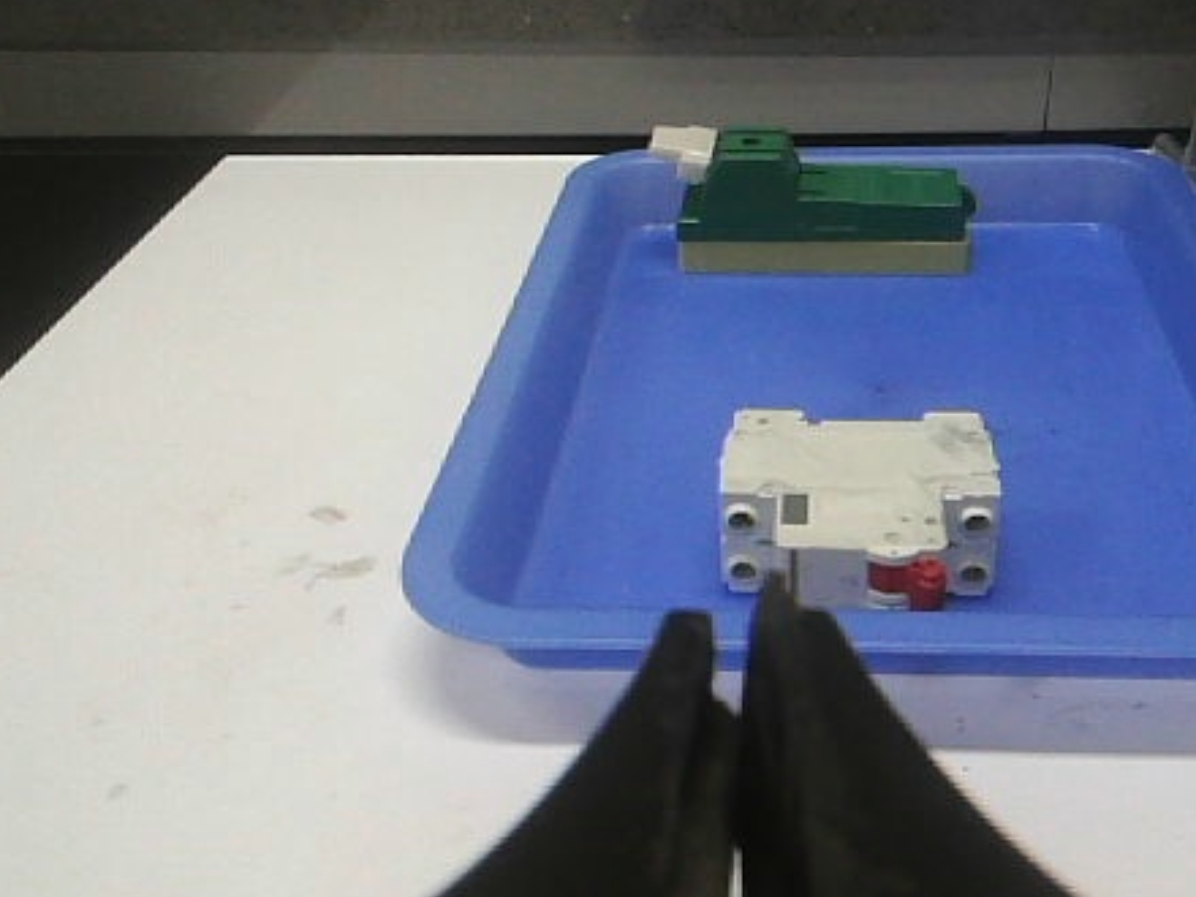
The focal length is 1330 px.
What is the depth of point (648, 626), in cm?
32.5
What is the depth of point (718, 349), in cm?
49.8
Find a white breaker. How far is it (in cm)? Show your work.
Position in the image: (873, 515)
Edges: (720, 507), (998, 511)
Size in the image = sqrt((998 - 720)^2 + (511 - 507)^2) = 278 px
Actual size: about 7.4 cm
Depth = focal length * actual size / size in the image = 1330 * 7.4 / 278 = 35.4 cm
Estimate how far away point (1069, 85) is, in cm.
65.3
